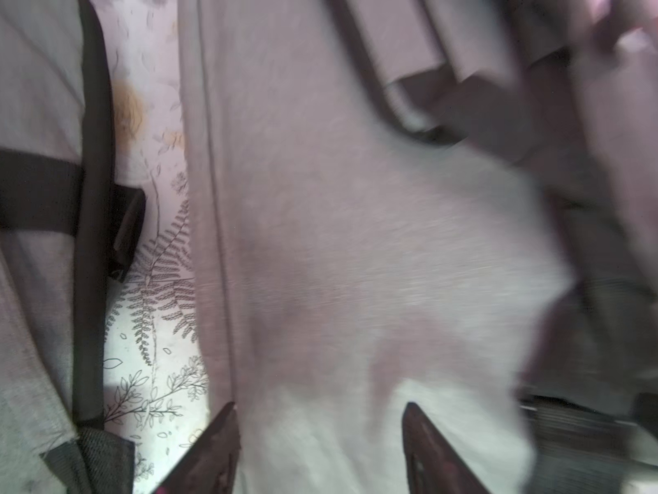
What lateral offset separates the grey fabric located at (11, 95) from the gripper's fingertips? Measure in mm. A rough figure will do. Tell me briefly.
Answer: From here, 163 mm left.
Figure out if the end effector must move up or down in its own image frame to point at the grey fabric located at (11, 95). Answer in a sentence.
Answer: Nudge it up.
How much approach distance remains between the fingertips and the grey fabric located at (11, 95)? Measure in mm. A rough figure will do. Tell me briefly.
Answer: 97 mm.
